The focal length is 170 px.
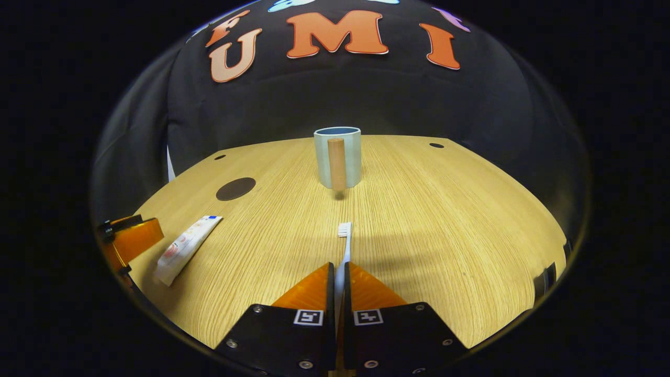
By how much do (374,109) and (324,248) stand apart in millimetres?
545

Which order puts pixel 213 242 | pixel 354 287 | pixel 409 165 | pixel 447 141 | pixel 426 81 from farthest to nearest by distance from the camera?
pixel 447 141
pixel 426 81
pixel 409 165
pixel 213 242
pixel 354 287

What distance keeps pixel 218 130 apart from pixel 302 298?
2.598 feet

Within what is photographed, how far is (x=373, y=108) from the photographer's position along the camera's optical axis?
506 mm

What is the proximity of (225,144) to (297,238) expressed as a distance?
2.276 feet

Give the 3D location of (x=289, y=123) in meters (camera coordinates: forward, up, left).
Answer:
(0.564, 0.300, 0.177)

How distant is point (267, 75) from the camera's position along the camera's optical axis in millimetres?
418

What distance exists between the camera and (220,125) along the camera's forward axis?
0.54m

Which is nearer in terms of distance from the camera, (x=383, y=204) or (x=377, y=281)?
(x=377, y=281)

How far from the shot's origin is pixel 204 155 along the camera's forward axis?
0.60 meters

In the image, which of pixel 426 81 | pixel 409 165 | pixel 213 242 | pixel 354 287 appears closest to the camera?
pixel 354 287

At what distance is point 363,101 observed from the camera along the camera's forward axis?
493 millimetres

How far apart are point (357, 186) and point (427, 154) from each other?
26.8cm

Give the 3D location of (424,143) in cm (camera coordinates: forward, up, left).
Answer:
(48.1, 18.8, -29.3)

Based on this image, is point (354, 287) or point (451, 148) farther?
point (451, 148)

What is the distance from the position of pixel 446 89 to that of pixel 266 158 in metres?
0.69

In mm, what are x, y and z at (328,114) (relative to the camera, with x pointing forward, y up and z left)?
(537, 317, 29)

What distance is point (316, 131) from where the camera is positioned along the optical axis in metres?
0.26

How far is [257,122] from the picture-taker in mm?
558

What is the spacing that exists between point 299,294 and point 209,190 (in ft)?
1.18

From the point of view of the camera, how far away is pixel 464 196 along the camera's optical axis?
9.00 inches

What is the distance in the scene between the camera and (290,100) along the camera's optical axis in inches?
19.56

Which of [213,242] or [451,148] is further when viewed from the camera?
[451,148]
